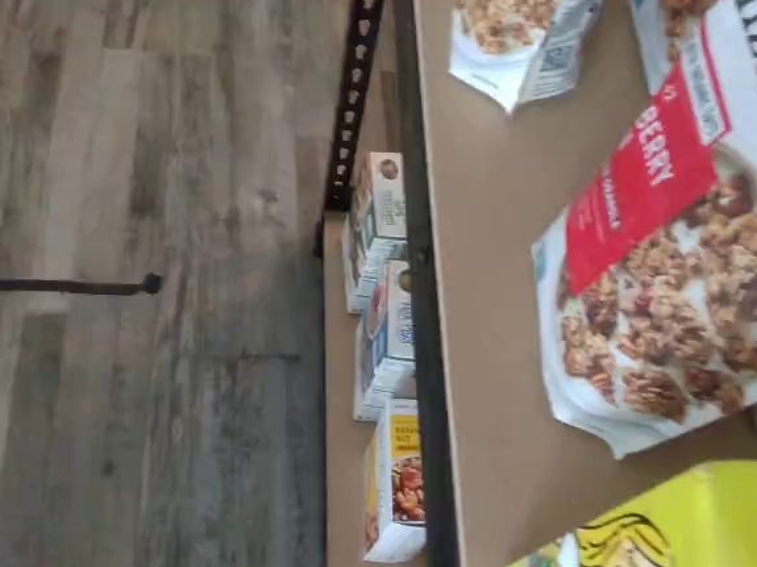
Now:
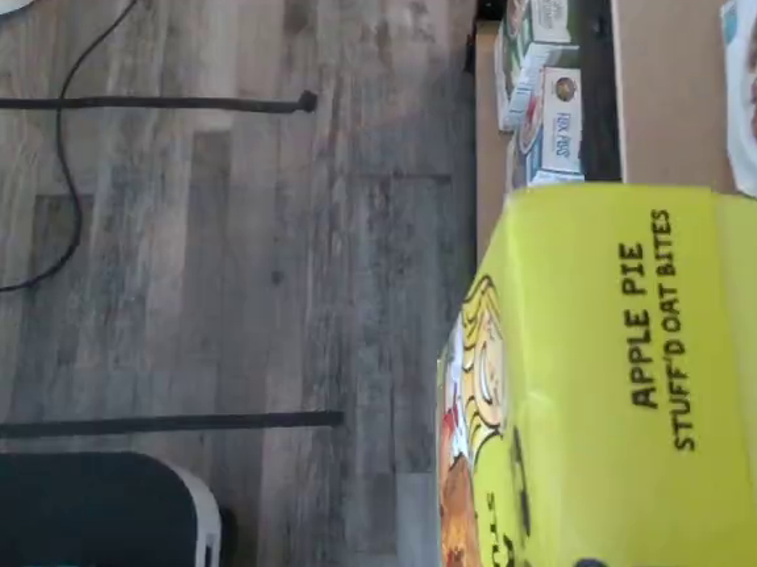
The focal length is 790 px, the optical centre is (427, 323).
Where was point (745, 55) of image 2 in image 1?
[554, 295]
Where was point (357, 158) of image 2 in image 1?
[203, 340]
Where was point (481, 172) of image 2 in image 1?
[330, 355]
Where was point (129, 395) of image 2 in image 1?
out of view
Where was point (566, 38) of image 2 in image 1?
[406, 235]
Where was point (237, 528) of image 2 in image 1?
out of view
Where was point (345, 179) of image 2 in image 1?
[189, 361]
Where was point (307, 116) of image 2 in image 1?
[150, 298]
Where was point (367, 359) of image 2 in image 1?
[208, 555]
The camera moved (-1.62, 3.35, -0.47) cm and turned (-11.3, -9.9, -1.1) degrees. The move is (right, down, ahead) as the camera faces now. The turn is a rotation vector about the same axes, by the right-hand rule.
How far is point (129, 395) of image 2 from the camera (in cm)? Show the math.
Match in image 1: out of view, so can't triangulate
Depth ≈ 104.4 cm
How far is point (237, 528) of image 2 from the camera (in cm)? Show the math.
Match in image 1: out of view, so can't triangulate
Depth ≈ 100.3 cm
